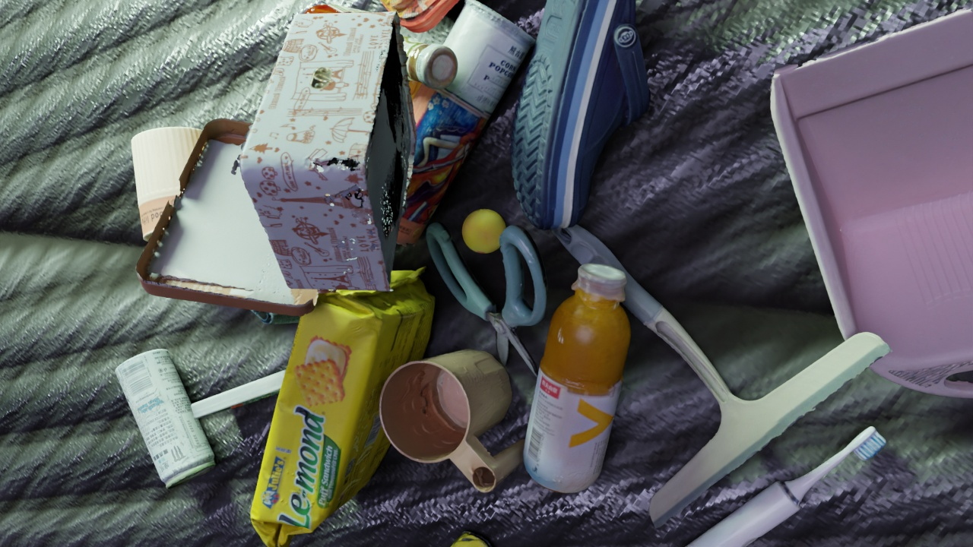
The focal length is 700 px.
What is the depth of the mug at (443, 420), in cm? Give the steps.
Edge pixels: (389, 440), (524, 441)
Actual size: about 11.7 cm
Apparent size = sqrt((524 - 389)^2 + (441 - 440)^2) = 135 px
Distance = focal length * actual size / apparent size = 700 * 11.7 / 135 = 60.7 cm
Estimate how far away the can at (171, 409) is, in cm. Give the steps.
Edge pixels: (137, 354), (191, 476)
Actual size: about 14.8 cm
Apparent size = sqrt((191 - 137)^2 + (476 - 354)^2) = 133 px
Distance = focal length * actual size / apparent size = 700 * 14.8 / 133 = 77.9 cm
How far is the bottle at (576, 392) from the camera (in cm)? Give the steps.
Edge pixels: (604, 265), (556, 491)
Actual size: about 18.8 cm
Apparent size = sqrt((604 - 556)^2 + (491 - 265)^2) = 231 px
Distance = focal length * actual size / apparent size = 700 * 18.8 / 231 = 57.0 cm
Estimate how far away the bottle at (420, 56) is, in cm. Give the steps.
Edge pixels: (305, 10), (456, 74)
Actual size: about 14.5 cm
Apparent size = sqrt((456 - 305)^2 + (74 - 10)^2) = 164 px
Distance = focal length * actual size / apparent size = 700 * 14.5 / 164 = 61.9 cm
